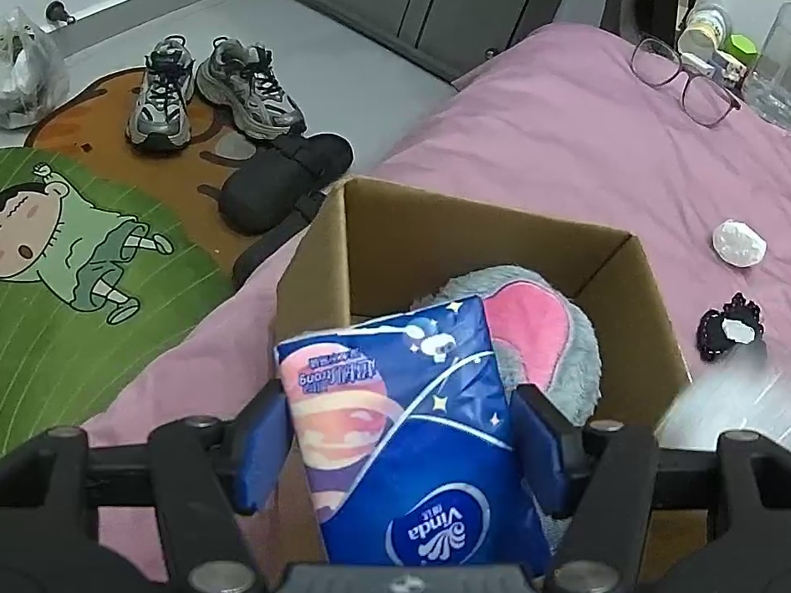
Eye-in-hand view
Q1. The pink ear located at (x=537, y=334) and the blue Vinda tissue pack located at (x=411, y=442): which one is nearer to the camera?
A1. The blue Vinda tissue pack.

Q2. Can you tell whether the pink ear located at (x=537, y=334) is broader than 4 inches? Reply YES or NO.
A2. NO.

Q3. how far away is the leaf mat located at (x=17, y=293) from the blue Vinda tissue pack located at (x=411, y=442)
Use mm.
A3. 837 millimetres.

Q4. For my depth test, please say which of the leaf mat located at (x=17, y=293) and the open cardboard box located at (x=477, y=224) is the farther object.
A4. The leaf mat.

